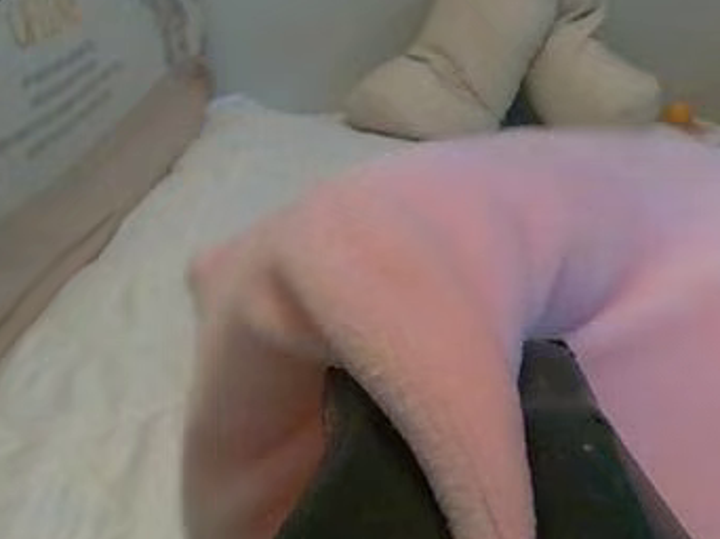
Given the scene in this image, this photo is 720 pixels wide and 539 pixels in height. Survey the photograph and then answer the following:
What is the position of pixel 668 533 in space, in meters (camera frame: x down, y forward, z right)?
(0.019, 0.062, 0.022)

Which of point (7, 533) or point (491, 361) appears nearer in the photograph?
point (491, 361)

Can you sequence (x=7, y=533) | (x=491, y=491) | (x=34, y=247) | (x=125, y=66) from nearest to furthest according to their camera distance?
(x=491, y=491), (x=7, y=533), (x=34, y=247), (x=125, y=66)

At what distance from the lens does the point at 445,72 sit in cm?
130.9

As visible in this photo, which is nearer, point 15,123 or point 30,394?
point 30,394

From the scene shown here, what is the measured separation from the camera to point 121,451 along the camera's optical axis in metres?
0.548

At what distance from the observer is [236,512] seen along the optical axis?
0.386ft

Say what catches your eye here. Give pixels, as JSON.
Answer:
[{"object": "cream plush toy", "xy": [504, 38]}]

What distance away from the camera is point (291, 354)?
0.091m

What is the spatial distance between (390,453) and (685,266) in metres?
0.065

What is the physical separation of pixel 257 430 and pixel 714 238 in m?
0.069

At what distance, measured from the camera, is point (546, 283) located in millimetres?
98

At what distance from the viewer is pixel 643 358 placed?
0.106m

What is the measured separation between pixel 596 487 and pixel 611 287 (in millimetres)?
48

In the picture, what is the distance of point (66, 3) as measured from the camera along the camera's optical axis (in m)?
0.924

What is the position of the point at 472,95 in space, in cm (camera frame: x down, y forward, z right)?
(-26.2, 131.3, 17.2)

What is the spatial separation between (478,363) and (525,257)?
2.9 cm

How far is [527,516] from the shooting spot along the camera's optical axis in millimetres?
62
